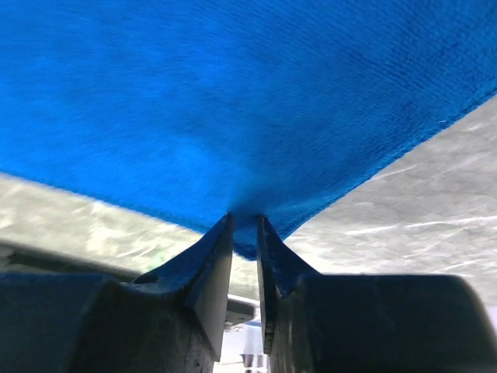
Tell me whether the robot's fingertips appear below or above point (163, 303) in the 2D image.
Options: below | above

above

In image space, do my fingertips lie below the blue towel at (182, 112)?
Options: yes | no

yes

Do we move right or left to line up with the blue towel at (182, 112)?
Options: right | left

left

